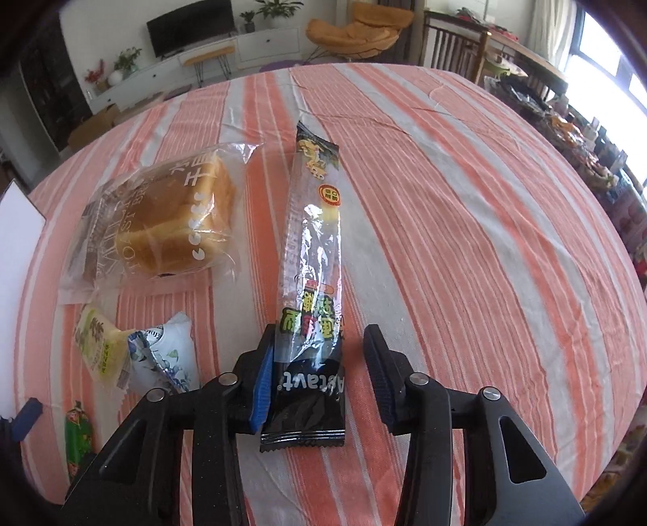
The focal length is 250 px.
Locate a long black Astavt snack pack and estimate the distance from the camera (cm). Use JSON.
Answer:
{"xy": [311, 283], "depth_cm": 11.7}

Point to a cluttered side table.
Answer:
(586, 142)

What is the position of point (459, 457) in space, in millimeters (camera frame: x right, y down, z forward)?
(74, 101, 88)

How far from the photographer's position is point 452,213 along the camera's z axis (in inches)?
6.46

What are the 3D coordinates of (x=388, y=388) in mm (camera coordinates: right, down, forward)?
(23, 40, 75)

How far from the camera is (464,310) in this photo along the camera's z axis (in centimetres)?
12.9

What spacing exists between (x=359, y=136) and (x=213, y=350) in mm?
216

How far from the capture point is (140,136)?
0.861ft

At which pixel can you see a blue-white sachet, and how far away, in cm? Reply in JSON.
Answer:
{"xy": [162, 356], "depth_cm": 8.3}

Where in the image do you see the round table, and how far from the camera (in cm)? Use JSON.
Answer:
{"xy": [465, 202], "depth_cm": 17.1}

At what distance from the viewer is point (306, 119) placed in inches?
9.19

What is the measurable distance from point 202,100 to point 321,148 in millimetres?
279

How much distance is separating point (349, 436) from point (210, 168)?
16.3 centimetres

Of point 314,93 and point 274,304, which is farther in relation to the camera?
point 314,93

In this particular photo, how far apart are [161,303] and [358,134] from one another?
0.223 m

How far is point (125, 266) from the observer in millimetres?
110

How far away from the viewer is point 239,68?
1789mm

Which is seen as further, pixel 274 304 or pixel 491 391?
pixel 274 304

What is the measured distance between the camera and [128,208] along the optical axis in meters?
0.119

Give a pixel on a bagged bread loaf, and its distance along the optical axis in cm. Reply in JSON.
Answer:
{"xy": [162, 231], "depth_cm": 11.1}

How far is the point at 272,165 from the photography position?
195 mm

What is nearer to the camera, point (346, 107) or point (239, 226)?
point (239, 226)
